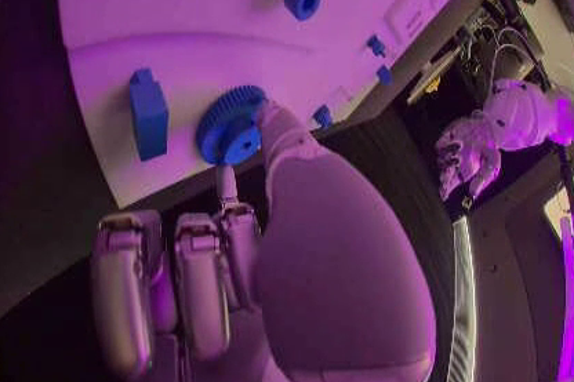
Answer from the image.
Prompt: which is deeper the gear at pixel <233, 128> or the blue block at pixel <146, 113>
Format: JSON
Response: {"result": "gear"}

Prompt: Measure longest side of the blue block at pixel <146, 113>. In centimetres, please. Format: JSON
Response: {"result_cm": 3.3}

